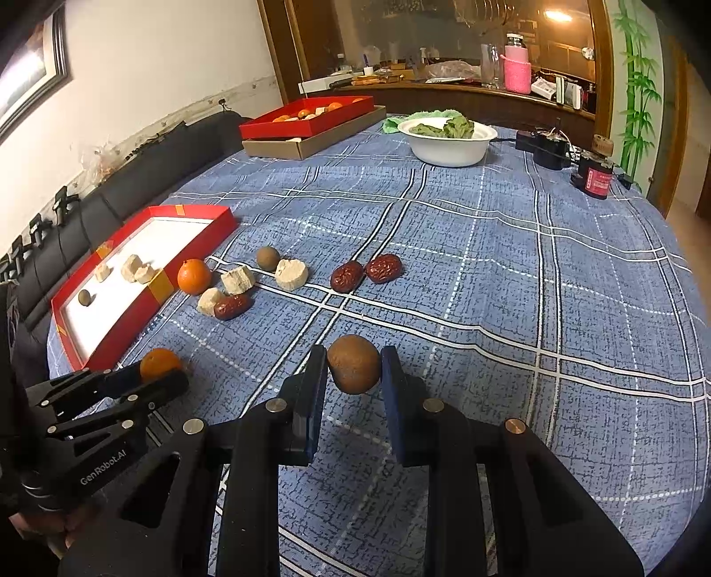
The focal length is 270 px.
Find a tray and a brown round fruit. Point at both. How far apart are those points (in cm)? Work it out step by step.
Tray: at (260, 127), depth ≈ 49.8 cm
Brown round fruit: at (354, 359), depth ≈ 11.0 cm
Offset in the image plane ≈ 43.4 cm
Depth offset = 49.8 − 11.0 = 38.8 cm
Straight-line distance = √(offset in the image plane² + depth offset²) = √(43.4² + 38.8²) = 58.2 cm
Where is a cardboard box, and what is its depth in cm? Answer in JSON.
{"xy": [272, 149], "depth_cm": 48.7}
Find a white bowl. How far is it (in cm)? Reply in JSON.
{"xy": [435, 151], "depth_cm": 32.5}
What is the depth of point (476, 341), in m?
0.157
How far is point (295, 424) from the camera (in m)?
0.072
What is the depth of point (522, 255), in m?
0.203
